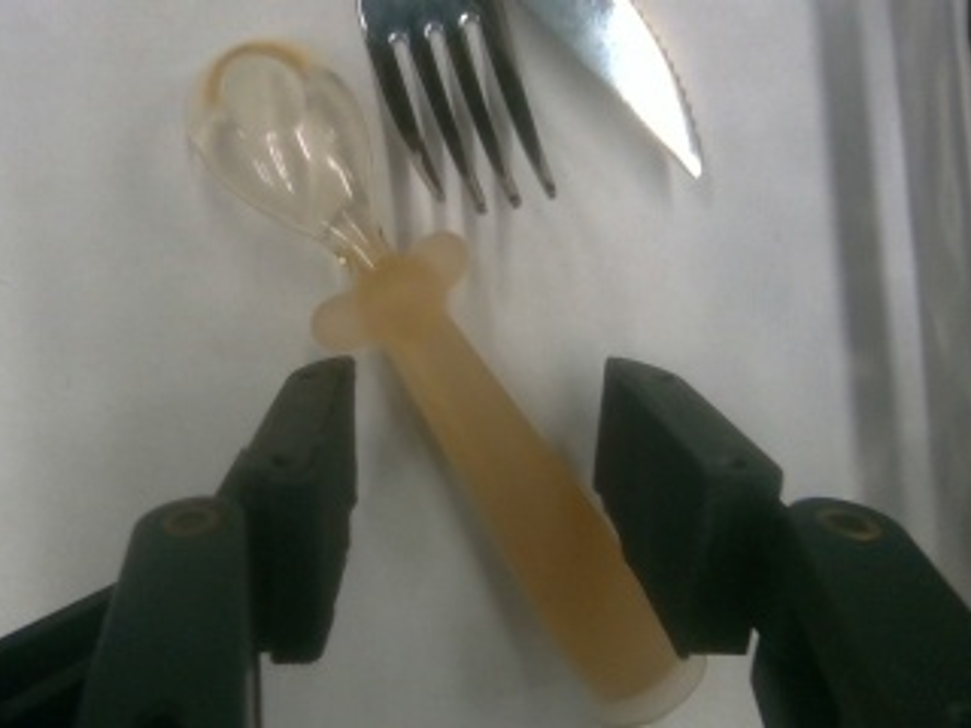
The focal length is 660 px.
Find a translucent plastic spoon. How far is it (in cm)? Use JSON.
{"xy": [277, 128], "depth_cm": 11.7}
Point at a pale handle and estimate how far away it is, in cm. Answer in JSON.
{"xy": [550, 532], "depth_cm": 9.9}
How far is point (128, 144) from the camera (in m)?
0.12
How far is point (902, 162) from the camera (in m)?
0.11
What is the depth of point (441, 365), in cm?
11.0
